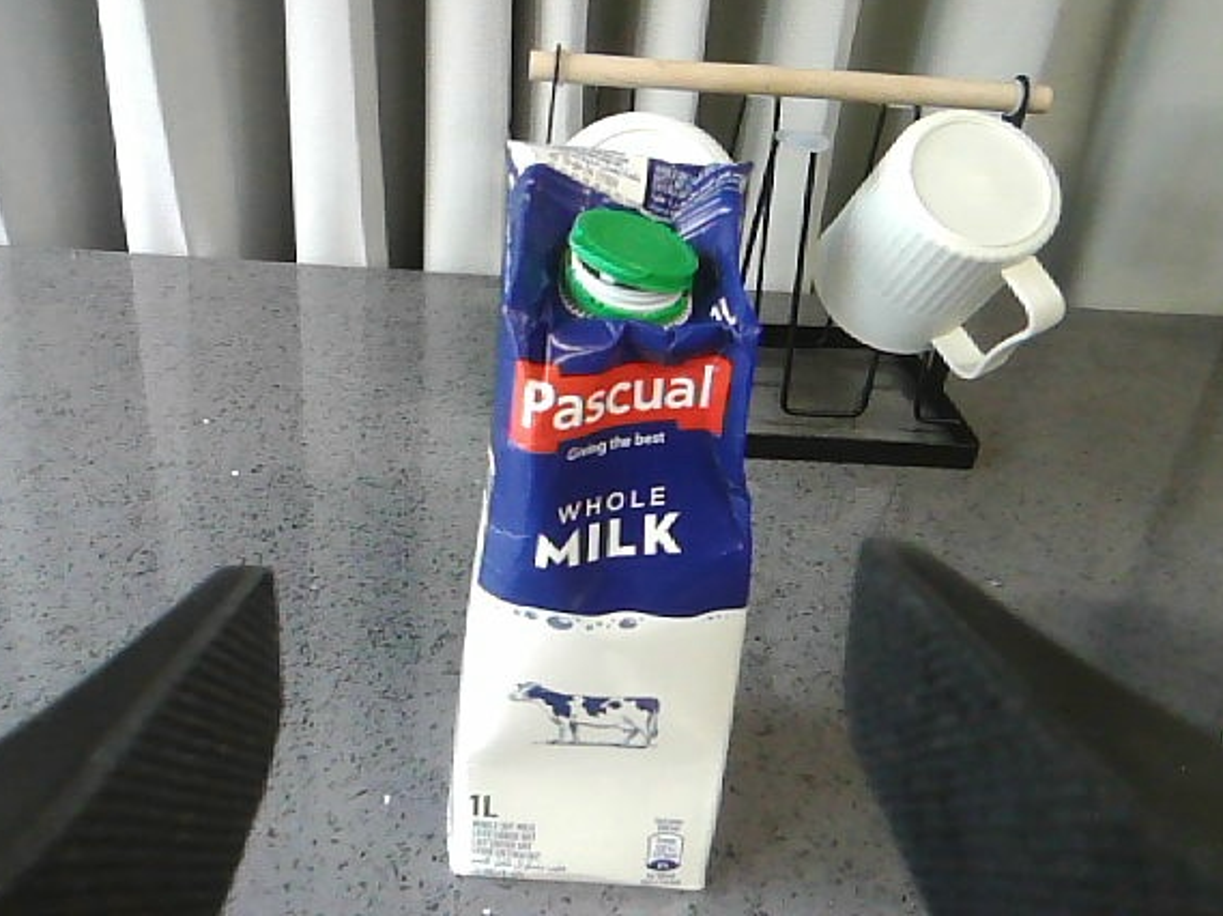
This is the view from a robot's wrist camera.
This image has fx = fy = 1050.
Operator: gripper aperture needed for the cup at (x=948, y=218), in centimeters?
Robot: ~9.8 cm
